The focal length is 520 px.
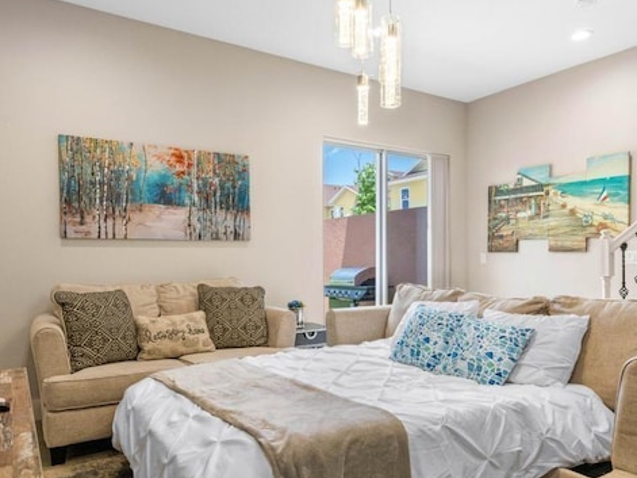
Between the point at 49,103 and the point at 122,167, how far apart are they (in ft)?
2.06

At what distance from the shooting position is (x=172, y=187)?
410 cm

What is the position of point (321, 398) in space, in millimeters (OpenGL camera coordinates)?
(10, -623, -2003)

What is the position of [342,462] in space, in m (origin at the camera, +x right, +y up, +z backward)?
(0.08, -0.70, -1.60)

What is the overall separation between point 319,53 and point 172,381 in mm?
3266

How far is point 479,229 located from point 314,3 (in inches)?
129

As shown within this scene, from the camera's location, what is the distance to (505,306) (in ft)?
9.15

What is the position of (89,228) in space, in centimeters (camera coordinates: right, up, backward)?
(-165, 8, -376)

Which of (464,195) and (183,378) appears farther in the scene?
(464,195)

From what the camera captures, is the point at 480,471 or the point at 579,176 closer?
the point at 480,471

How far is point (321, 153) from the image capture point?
493cm

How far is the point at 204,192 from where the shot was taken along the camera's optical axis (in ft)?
13.9

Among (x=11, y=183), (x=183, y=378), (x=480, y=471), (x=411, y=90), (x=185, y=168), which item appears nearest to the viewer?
(x=480, y=471)

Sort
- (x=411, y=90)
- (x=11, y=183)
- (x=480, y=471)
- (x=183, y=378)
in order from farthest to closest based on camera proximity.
(x=411, y=90) > (x=11, y=183) > (x=183, y=378) > (x=480, y=471)

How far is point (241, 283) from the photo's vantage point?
4383mm

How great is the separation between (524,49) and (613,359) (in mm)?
3170

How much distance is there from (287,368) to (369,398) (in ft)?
2.11

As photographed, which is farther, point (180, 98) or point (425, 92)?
point (425, 92)

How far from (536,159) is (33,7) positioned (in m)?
4.56

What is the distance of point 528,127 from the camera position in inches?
212

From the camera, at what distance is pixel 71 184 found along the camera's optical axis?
3.70 m

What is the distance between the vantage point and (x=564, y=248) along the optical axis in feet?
16.2

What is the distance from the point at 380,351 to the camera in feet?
9.88
